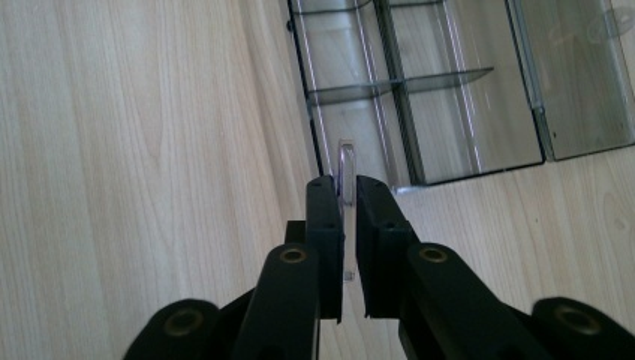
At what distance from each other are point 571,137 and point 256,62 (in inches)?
8.89

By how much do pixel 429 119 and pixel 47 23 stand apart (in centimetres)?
23.1

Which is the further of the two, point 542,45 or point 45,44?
point 542,45

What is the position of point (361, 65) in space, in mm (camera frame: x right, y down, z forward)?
(29, -74, 210)

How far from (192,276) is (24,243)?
0.088 m

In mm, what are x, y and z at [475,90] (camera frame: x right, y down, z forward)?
(108, -61, 222)

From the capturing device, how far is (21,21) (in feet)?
0.584

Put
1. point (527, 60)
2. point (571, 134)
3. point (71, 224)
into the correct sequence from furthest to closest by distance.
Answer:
point (571, 134)
point (527, 60)
point (71, 224)

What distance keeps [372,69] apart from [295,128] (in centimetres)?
6.4

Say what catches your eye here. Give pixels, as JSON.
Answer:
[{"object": "thin clear divider", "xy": [345, 161]}]

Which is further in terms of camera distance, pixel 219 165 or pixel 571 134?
pixel 571 134

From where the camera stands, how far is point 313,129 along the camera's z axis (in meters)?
0.198

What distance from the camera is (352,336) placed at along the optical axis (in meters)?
0.197

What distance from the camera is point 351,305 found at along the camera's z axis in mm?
198

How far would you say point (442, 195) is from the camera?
21.3 centimetres

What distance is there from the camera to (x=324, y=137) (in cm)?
20.2

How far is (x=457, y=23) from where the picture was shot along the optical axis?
0.223 metres

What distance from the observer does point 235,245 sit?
0.619 ft
